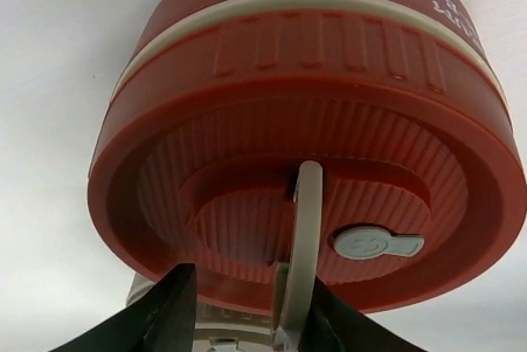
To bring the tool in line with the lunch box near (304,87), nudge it right.
